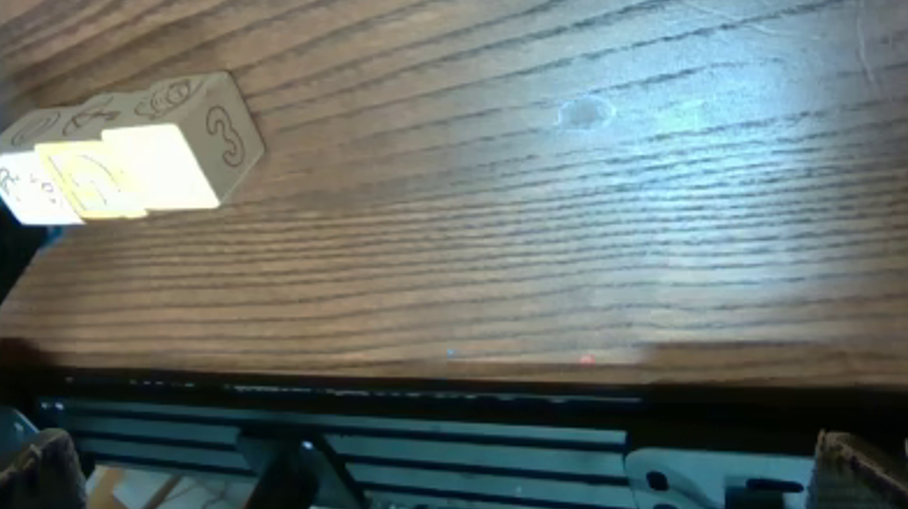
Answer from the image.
- the cream cube at (186, 142) offset from the fingertips along pointing direction (centimetres): 13
- left or right from the jaws to the cream cube at (186, 142): left
